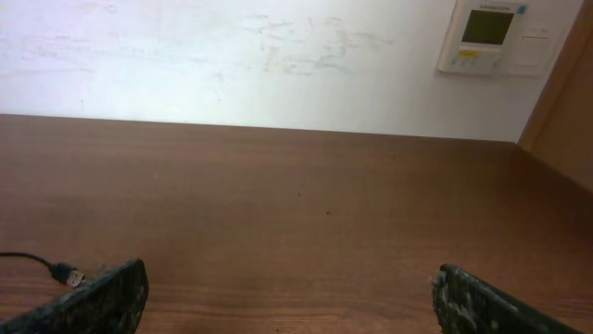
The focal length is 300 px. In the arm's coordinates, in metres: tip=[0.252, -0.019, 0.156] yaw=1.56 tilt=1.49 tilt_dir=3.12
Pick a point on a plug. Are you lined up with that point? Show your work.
Plug: at (68, 275)
Spot straight below the gripper: below the image
Offset right in the image: about -0.201 m
Offset up in the image: about 0.127 m
Image right, in the arm's axes = (cos(yaw), sin(yaw)) = (cos(1.56), sin(1.56)) = (0.011, 1.000)
Image up, in the arm's axes = (-sin(yaw), cos(yaw)) = (-1.000, 0.011)
Move = offset right * image right + offset up * image up = -0.201 * (0.011, 1.000) + 0.127 * (-1.000, 0.011) = (-0.129, -0.200) m
New position = tip + move = (0.252, -0.019) + (-0.129, -0.200) = (0.123, -0.219) m
Length of the move = sqrt((-0.129)^2 + (-0.200)^2) = 0.238 m
Lined up (within 0.02 m)? 0.238 >= 0.02, so no
